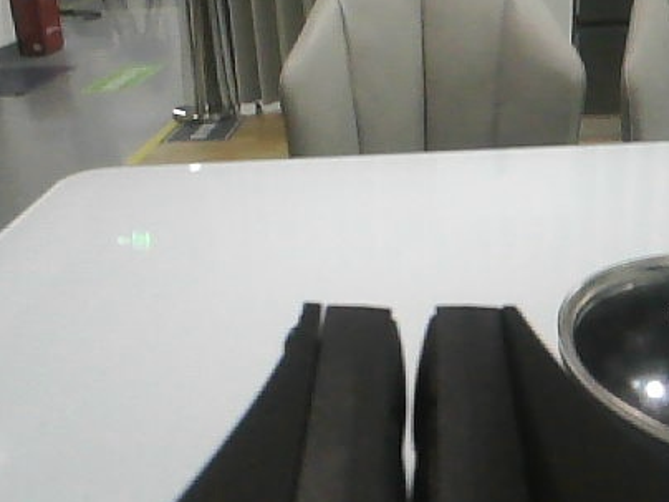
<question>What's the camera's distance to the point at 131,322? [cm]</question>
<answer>58.4 cm.</answer>
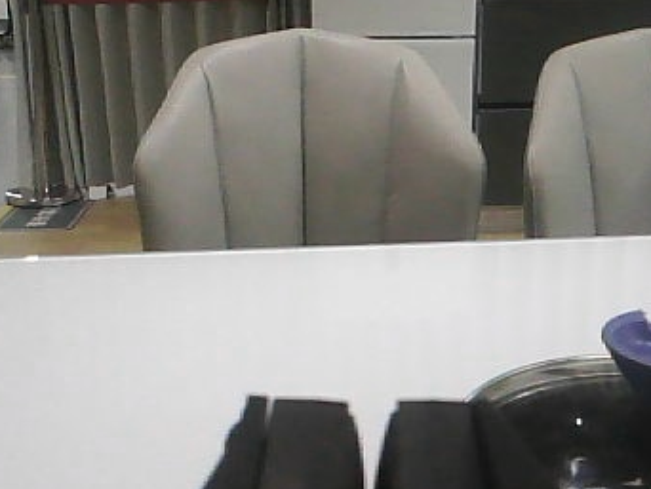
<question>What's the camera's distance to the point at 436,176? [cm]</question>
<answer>130.4 cm.</answer>
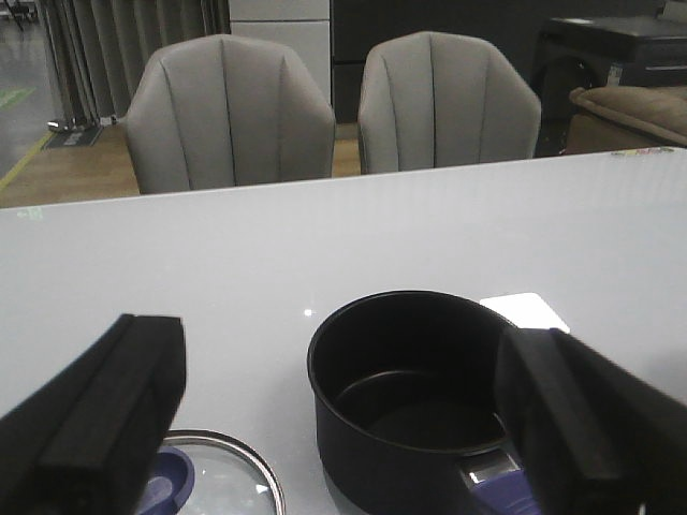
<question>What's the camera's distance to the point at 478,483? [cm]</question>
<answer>29.7 cm.</answer>
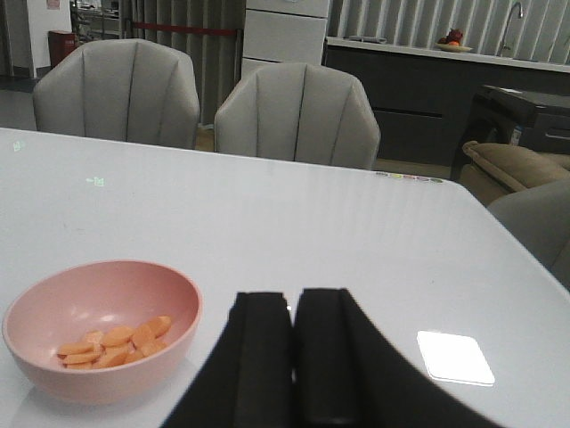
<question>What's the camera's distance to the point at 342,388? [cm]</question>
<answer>8.4 cm.</answer>
